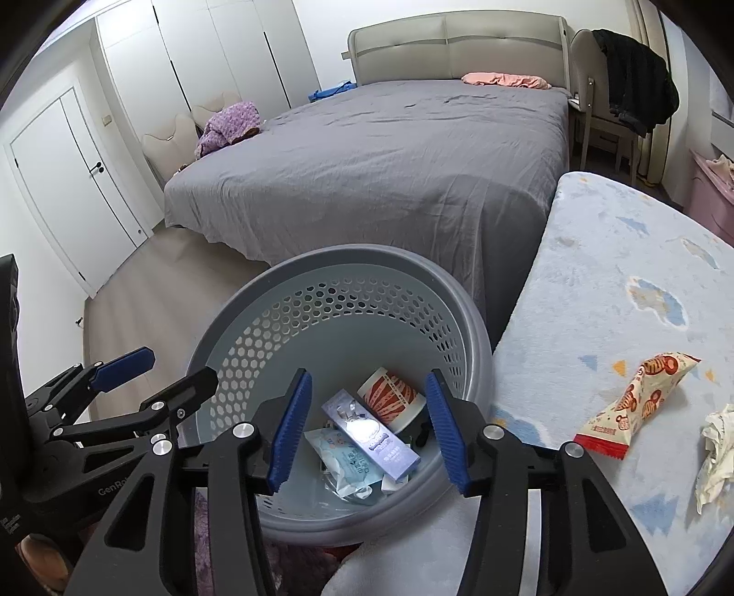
Looking at this photo, what's the depth of pixel (x=548, y=220), in inches? Format: JSON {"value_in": 10.7}
How far is pixel (x=146, y=198) from me, looking through this camera, in inches? Format: JSON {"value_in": 74.3}
how far away is pixel (x=516, y=225) from the camera in this shot
I need it in inches. Format: JSON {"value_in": 11.6}
Work out how far pixel (x=529, y=143) is from the camera's viewpoint. I need it in inches. Format: JSON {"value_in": 14.2}
For this photo, is pixel (x=156, y=161) or pixel (x=373, y=268) closer to the camera? Format: JSON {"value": "pixel (x=373, y=268)"}
distance from camera to pixel (x=202, y=291), in inches? Format: JSON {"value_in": 45.6}
How long would a straight line from pixel (x=156, y=161) to pixel (x=516, y=225) be, in inches? Format: JSON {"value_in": 86.6}
